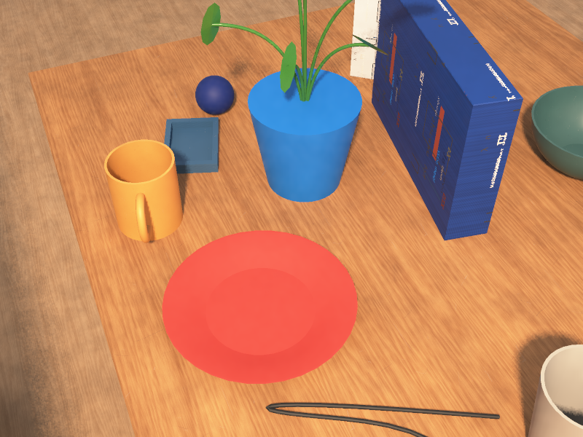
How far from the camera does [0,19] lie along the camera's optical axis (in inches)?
111.59

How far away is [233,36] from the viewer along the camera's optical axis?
1.222m

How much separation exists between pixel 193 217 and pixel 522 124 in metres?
0.497

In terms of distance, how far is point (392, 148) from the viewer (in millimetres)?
1007

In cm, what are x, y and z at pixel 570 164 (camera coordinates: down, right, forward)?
(-6.7, 35.2, 90.8)

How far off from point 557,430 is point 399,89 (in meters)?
0.497

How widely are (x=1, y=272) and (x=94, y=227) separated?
1.134m

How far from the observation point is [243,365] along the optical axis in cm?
73.9

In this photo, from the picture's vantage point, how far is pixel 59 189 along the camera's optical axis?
2.129 metres

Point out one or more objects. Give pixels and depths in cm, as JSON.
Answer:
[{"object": "plate", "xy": [259, 306], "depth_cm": 80.3}]

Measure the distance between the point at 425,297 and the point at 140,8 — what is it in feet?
7.872

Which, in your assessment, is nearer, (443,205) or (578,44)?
(443,205)

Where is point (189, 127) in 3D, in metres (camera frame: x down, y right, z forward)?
(-0.130, -0.147, 1.035)

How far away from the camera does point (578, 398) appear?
0.675 m

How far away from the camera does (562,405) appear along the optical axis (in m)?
0.685

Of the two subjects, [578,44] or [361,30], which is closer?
[361,30]

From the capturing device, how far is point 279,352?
75.9 cm

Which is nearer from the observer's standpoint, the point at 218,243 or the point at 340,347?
the point at 340,347
